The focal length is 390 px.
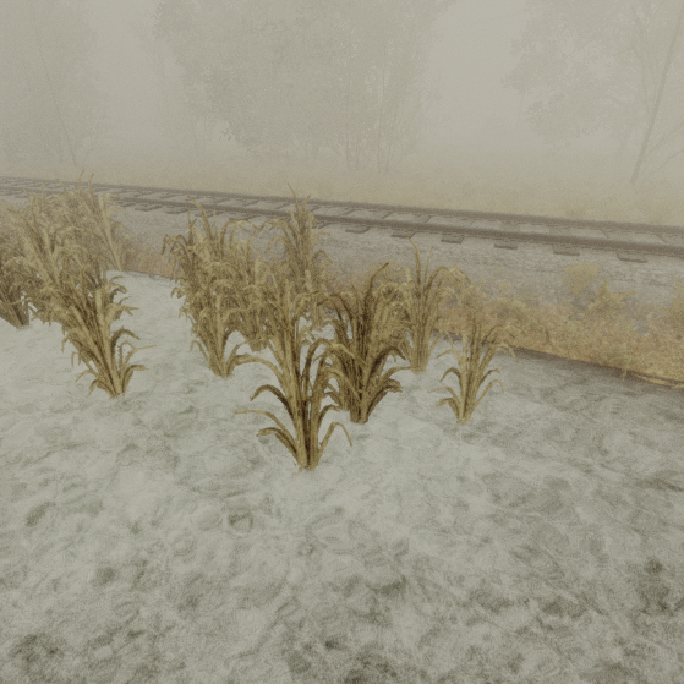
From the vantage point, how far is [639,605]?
109 inches

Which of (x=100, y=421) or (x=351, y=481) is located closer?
(x=351, y=481)

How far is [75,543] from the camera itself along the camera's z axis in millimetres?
3276

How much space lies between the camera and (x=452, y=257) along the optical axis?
23.0 ft

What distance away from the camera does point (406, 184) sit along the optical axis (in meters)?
15.6

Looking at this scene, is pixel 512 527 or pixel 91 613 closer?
pixel 91 613

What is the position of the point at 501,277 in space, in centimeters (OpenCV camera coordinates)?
(258, -106, 627)

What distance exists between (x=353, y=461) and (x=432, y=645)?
162 cm

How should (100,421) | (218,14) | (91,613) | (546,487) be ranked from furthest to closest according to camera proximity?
(218,14) > (100,421) > (546,487) > (91,613)

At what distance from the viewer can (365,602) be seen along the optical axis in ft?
9.31

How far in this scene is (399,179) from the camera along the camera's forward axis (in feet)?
55.2

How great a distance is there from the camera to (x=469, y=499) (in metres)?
3.53

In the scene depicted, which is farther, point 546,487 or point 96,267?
point 96,267

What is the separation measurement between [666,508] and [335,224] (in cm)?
735

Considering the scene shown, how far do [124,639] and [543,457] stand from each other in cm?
375

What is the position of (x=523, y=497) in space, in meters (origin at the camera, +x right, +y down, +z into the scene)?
(1.62, 1.38, 3.53)

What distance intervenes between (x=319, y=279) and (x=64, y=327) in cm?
331

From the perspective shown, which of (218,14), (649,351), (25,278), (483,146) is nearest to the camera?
(649,351)

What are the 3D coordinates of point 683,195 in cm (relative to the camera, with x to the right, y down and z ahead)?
(1138, -491, 1270)

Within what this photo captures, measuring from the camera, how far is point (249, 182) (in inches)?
601

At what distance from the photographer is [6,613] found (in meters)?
2.83

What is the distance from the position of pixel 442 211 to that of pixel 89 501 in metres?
8.43

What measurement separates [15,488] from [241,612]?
2589mm
